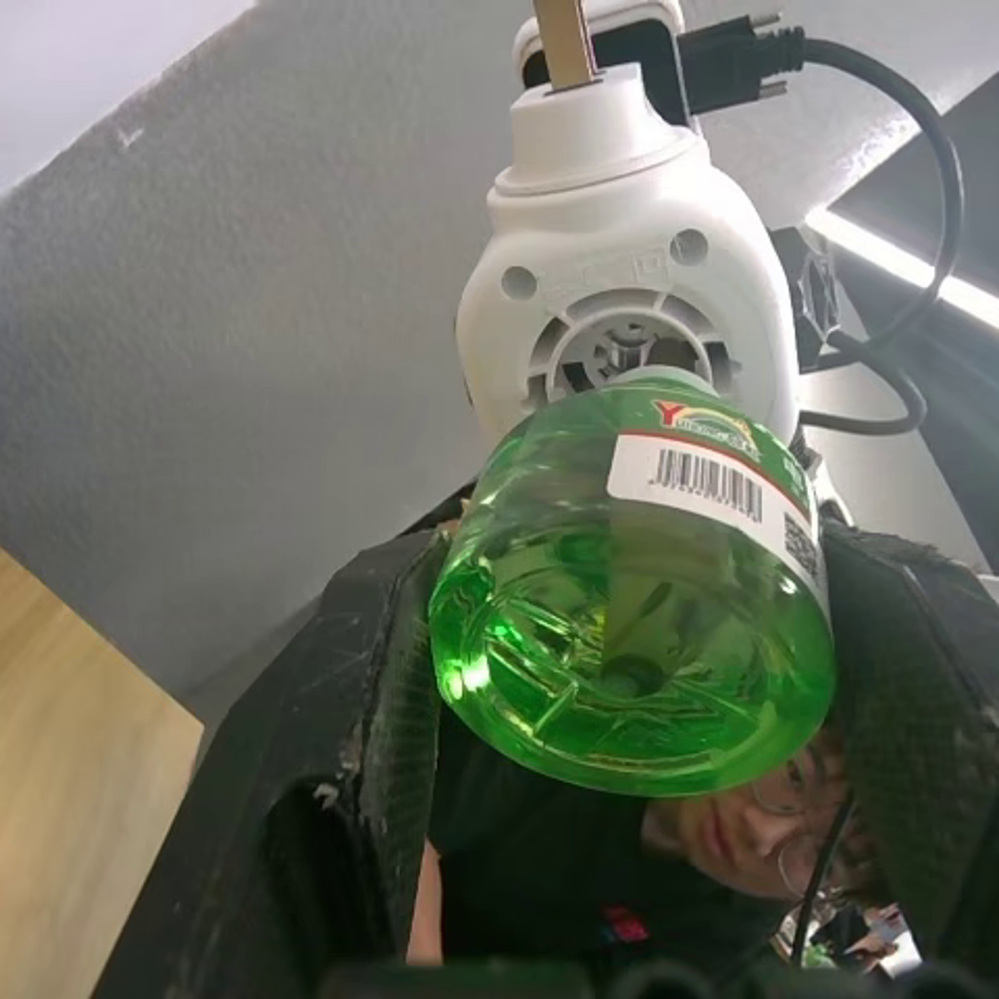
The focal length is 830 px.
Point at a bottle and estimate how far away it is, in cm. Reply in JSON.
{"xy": [629, 619], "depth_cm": 8.5}
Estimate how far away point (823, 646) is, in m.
0.082
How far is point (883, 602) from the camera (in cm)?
7.8
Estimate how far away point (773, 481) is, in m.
0.088
